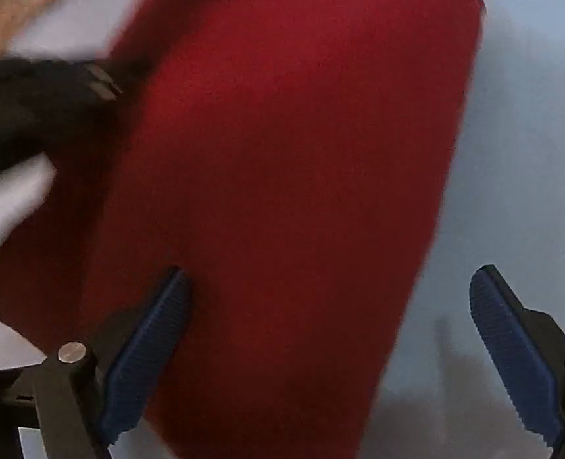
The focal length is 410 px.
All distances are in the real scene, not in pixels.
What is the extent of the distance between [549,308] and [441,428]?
0.204ft

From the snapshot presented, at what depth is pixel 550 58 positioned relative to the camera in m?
0.192

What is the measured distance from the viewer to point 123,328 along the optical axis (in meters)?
0.093

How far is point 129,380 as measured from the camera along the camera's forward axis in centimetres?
8.4

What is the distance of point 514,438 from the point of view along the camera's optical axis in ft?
0.376

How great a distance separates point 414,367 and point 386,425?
0.025 metres

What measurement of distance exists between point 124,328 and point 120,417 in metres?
0.024

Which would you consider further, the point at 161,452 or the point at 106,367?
the point at 161,452

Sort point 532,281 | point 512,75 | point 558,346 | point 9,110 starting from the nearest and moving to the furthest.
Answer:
point 558,346, point 9,110, point 532,281, point 512,75

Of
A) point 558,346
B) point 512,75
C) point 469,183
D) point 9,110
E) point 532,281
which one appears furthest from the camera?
point 512,75

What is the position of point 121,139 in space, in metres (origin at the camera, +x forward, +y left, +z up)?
(0.174, 0.075, 0.039)

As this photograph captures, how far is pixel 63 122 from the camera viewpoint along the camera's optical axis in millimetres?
138

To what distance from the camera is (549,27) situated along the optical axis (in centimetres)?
20.5

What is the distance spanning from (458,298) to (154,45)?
20.0 centimetres

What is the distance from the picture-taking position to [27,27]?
674 millimetres

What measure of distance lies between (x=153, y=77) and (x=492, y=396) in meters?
0.209

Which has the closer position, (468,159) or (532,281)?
(532,281)

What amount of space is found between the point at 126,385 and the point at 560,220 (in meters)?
0.171

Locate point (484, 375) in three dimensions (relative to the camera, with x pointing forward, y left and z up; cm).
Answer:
(13.1, -7.2, -5.7)

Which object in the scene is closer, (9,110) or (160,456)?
(9,110)

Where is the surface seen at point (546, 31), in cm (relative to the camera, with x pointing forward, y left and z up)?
(20.4, -17.5, 12.7)

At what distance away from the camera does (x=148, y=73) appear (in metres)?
0.197

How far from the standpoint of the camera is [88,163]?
177 millimetres
